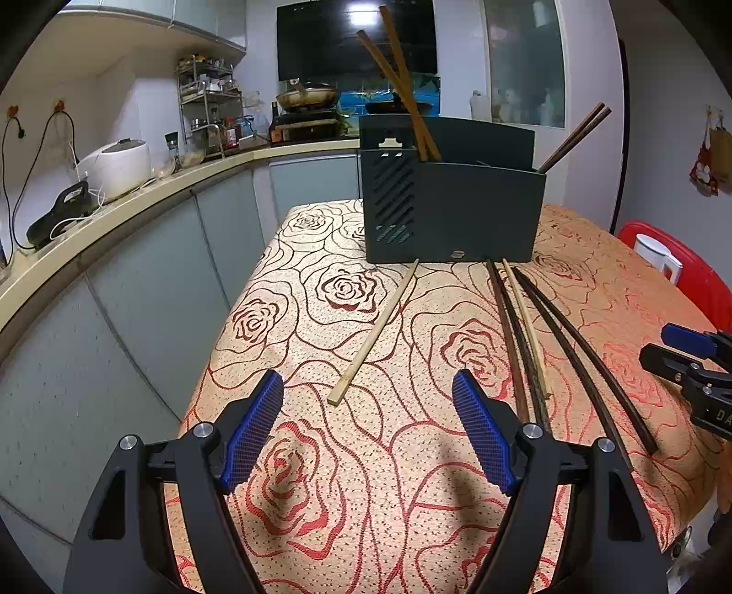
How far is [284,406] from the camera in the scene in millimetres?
168

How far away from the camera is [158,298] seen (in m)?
0.527

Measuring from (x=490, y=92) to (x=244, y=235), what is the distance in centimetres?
155.8

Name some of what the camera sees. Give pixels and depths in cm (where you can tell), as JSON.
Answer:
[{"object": "rose-patterned table", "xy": [320, 480], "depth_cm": 12.7}, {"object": "kitchen counter", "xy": [115, 215]}, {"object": "pale chopstick", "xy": [378, 331], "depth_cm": 22.0}, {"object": "dark utensil holder", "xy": [451, 213], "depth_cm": 27.9}, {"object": "rice cooker", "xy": [117, 167]}]

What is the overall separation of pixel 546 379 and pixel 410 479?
11.5 centimetres

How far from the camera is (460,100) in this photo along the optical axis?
1.260m

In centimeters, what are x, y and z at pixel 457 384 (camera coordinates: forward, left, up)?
(11.4, -4.0, -3.5)

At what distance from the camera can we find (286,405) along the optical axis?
16.8cm

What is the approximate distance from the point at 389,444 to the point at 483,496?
6.1cm

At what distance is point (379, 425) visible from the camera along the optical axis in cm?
15.5

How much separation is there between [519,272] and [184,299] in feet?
2.435

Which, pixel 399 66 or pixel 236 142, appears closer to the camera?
pixel 399 66

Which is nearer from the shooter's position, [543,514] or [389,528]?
[543,514]

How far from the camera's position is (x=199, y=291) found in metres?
0.714

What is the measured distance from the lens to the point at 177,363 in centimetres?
58.9

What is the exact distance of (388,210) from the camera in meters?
0.281

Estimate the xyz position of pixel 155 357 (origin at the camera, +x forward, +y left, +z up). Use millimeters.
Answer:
(508, 479, -126)

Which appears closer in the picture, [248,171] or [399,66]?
[399,66]
